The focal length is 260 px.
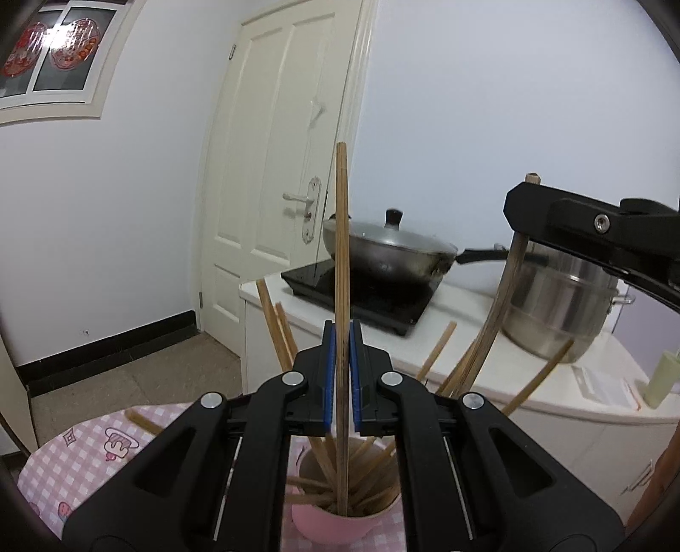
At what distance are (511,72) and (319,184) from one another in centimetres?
81.1

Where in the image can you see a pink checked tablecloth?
[85, 459]

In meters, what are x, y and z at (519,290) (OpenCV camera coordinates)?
(0.351, 0.056, 0.435)

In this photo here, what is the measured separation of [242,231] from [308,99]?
2.217ft

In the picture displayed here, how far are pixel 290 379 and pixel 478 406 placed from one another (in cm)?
6.0

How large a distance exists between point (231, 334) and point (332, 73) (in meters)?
1.408

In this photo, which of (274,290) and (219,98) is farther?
(219,98)

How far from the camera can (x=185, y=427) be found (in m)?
0.051

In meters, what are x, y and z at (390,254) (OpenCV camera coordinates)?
(0.087, -0.014, 0.472)

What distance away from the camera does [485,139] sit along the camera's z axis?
649mm

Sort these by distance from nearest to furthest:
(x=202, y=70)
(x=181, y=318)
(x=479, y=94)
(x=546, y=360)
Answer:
(x=546, y=360), (x=479, y=94), (x=202, y=70), (x=181, y=318)

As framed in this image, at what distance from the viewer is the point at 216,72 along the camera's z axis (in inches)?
44.94

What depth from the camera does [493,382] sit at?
318mm

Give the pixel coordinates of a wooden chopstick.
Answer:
(342, 255)

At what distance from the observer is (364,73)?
78.1 centimetres

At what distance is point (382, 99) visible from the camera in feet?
2.554

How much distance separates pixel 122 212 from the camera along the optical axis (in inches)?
38.18

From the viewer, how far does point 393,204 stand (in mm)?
828

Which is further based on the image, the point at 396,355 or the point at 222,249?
the point at 222,249

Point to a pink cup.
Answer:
[340,528]
